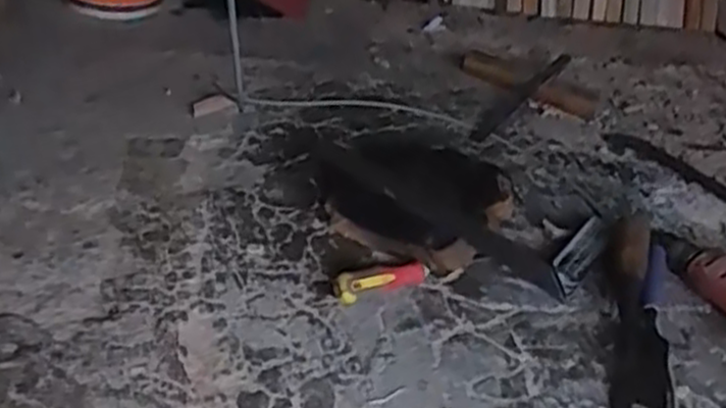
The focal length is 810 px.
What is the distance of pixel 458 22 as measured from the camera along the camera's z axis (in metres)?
1.607

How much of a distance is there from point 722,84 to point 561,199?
0.597m

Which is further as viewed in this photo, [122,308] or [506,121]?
[506,121]

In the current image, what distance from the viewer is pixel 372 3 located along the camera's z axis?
1609 millimetres

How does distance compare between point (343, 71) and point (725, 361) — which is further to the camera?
point (343, 71)

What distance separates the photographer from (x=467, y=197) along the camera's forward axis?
1.016 meters

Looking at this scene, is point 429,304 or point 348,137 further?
point 348,137

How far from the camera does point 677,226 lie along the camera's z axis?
3.538 ft

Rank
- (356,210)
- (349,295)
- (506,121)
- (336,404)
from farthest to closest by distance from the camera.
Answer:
(506,121), (356,210), (349,295), (336,404)

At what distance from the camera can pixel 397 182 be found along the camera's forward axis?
3.379ft

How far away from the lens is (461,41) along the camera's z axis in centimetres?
149.2

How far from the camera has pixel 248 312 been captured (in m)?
0.829

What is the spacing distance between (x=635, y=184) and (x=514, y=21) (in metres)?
0.572

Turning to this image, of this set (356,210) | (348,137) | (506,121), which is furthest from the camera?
(506,121)

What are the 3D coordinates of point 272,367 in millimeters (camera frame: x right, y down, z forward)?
(-86, 155, 775)

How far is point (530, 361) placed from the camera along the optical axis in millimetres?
824

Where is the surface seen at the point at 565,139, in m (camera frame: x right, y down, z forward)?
(0.304, -0.098, 1.239)

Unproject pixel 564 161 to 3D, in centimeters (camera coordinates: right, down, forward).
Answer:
(28.7, -6.1, 117.7)

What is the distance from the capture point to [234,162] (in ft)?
3.491

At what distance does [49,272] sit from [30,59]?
1.626 feet

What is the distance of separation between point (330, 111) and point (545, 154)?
0.317m

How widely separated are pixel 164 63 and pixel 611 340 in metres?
0.780

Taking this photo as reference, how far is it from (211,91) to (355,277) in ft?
1.490
